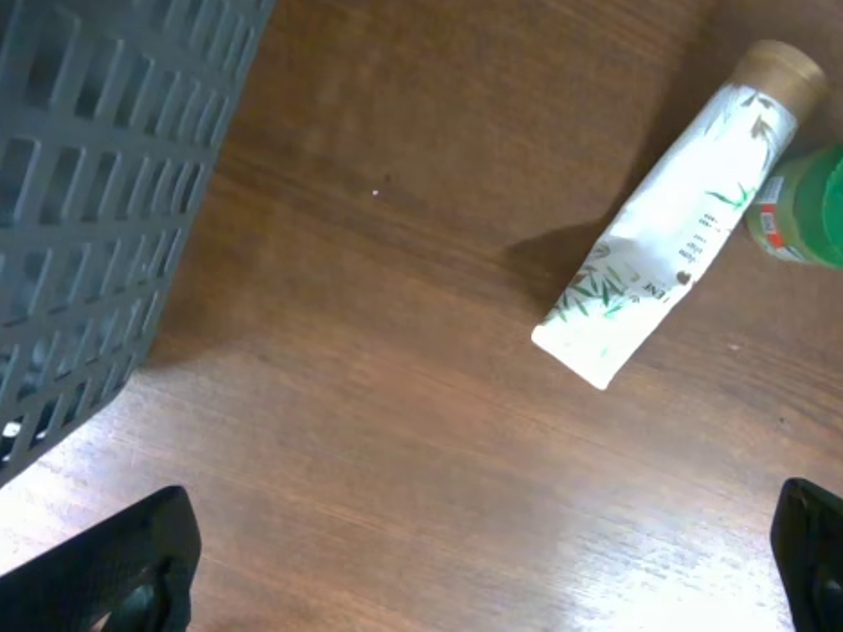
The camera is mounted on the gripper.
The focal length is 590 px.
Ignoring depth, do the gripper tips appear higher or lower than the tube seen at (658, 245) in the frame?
lower

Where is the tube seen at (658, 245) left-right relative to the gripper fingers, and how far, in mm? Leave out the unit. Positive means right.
97

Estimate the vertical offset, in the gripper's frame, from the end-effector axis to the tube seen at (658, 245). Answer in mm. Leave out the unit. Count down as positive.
43

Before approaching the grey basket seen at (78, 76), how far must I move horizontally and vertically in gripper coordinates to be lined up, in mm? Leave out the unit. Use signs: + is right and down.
(-125, -58)

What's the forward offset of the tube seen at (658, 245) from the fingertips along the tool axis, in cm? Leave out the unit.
24.7

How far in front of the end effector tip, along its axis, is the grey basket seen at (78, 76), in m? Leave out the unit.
0.119

